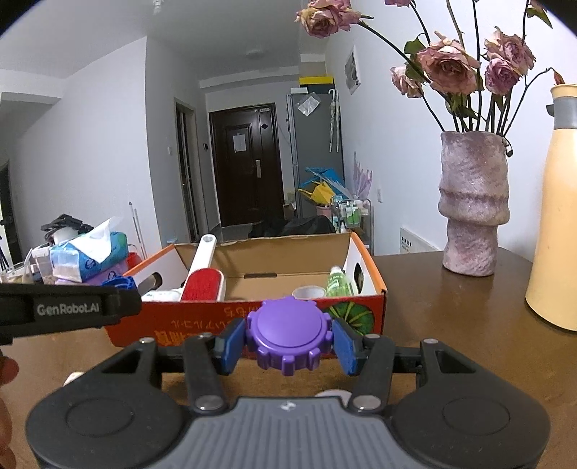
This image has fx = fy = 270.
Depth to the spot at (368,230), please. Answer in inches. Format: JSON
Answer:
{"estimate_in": 74.6}
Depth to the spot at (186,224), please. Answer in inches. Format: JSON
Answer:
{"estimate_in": 130.6}
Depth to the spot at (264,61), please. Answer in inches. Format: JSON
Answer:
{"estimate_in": 128.7}
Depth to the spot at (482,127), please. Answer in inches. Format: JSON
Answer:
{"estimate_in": 11.9}
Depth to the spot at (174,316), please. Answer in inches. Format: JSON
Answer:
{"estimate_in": 9.8}
